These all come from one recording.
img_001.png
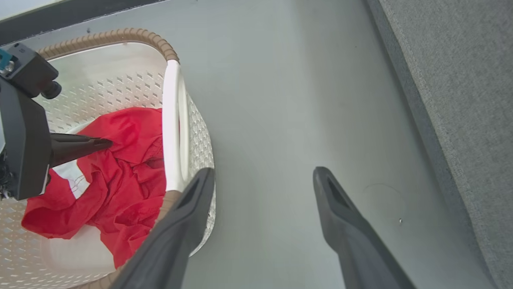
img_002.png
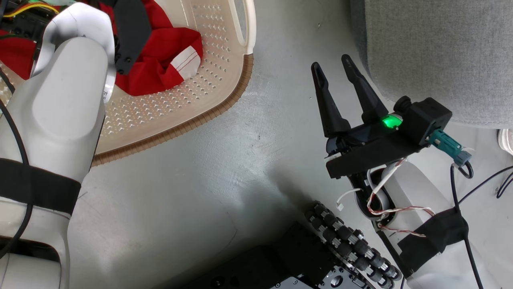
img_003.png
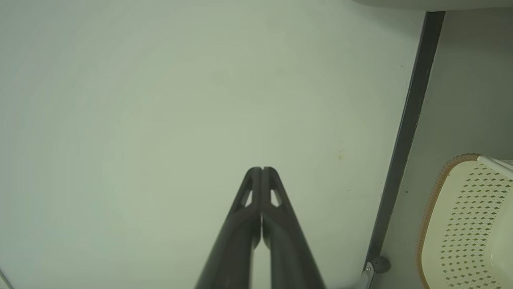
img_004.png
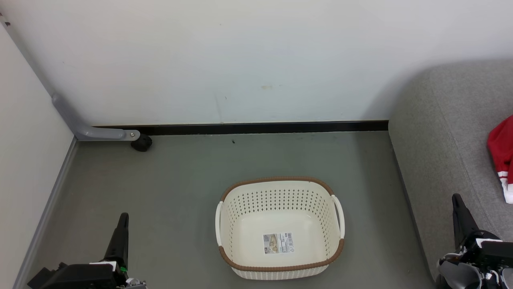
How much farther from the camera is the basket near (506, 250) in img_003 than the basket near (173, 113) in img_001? 9.1 inches.
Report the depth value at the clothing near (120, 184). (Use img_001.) 12.9 inches.
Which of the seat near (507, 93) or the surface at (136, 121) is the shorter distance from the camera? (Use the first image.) The seat near (507, 93).
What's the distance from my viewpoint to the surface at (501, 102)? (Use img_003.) 17.3 inches.
